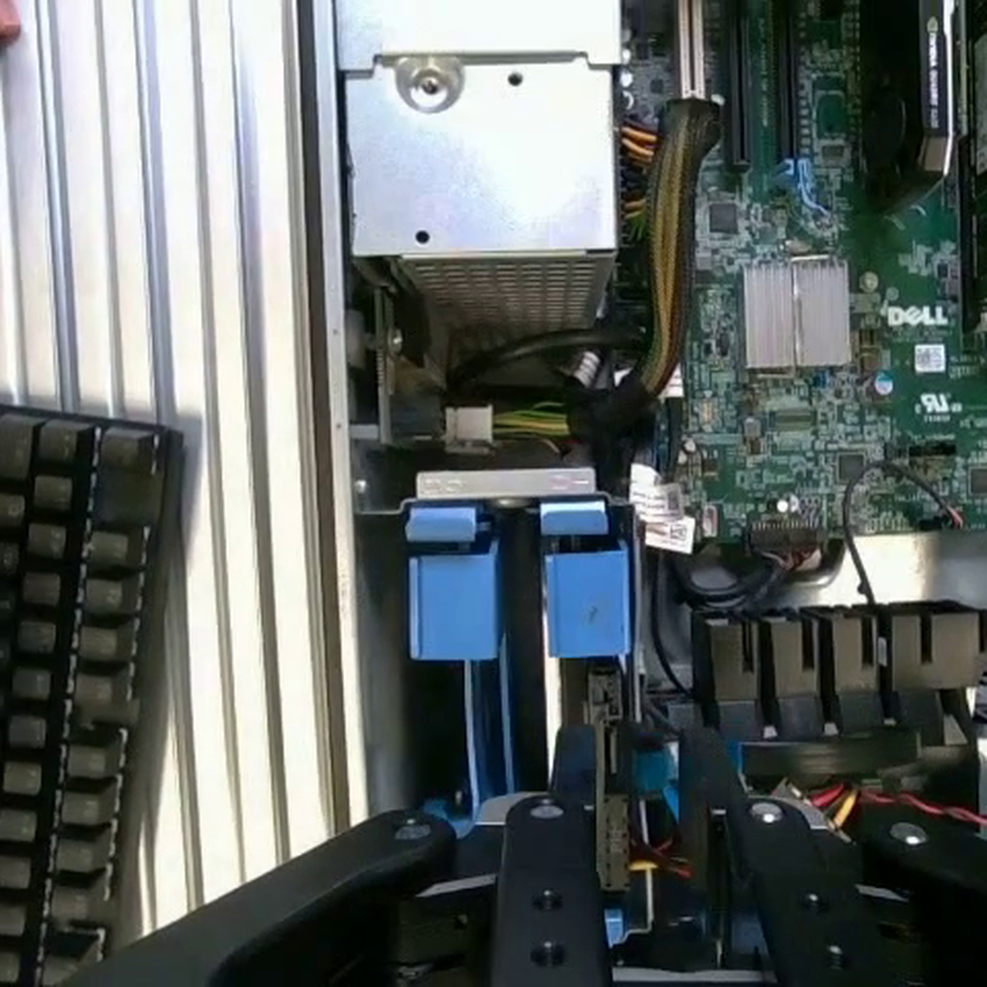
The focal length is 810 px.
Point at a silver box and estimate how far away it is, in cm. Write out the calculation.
Pixel: (482, 144)
Edge pixels: (352, 169), (615, 169)
Apparent size = 615 − 352 = 263 px
Physical size ≈ 6.2 cm
Distance from the camera = focal length × physical size ÷ apparent size = 810 × 6.2 ÷ 263 = 19.1 cm
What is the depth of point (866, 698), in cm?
27.2
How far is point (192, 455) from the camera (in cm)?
35.6
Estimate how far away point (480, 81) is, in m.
0.189
